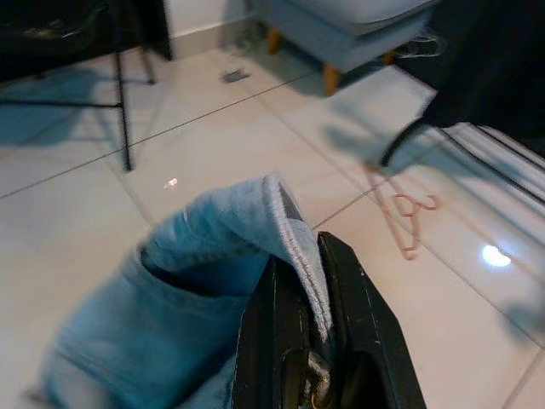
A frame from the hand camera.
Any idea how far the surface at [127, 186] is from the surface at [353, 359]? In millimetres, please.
990 mm
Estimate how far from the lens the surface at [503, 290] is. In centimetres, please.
87.8 cm
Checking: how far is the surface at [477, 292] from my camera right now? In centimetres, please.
86.9 cm
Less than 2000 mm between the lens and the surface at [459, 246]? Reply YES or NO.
YES
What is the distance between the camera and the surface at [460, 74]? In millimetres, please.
823 mm
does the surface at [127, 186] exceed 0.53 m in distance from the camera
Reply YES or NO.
YES
